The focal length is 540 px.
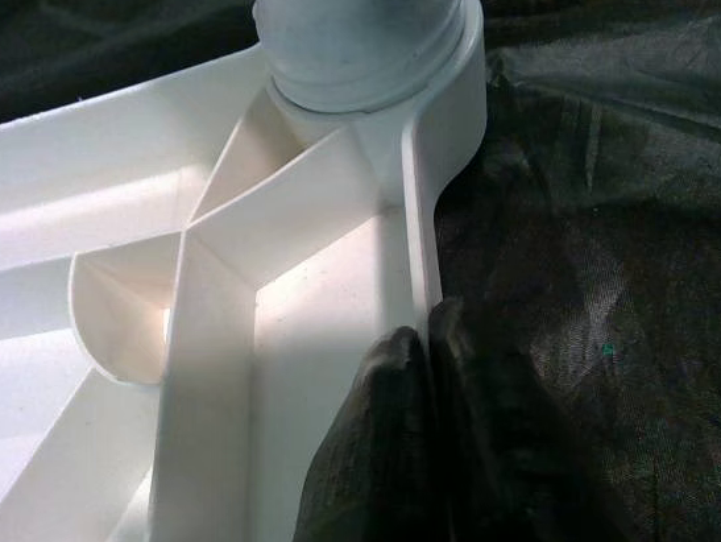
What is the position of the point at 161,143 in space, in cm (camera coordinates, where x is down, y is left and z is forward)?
(-4.6, 7.2, 19.6)

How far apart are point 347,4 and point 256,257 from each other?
0.073 metres

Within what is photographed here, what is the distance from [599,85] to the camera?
0.483 ft

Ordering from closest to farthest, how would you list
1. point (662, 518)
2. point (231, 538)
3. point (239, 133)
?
1. point (662, 518)
2. point (231, 538)
3. point (239, 133)

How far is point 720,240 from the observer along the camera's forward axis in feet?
0.380

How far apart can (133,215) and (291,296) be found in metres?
0.090

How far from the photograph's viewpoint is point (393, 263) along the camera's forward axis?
141mm

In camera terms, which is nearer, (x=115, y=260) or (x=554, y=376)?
(x=554, y=376)

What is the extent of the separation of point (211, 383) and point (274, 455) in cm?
2.4

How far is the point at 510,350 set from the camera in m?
0.075

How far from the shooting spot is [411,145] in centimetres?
11.8

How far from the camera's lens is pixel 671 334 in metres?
0.108

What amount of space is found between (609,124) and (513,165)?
2.7 cm

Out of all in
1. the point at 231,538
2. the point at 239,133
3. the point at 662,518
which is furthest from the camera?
the point at 239,133

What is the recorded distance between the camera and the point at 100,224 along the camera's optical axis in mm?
211

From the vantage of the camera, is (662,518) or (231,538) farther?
(231,538)

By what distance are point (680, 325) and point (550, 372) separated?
1.11 inches

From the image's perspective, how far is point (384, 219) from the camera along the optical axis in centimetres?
14.7

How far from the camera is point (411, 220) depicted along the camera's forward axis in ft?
0.355

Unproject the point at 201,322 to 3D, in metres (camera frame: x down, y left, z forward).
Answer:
(0.013, 0.041, 0.138)

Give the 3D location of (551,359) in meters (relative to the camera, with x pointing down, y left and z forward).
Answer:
(0.019, -0.041, 0.115)

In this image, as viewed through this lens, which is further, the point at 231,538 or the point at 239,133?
the point at 239,133

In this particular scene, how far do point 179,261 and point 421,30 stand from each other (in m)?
0.081
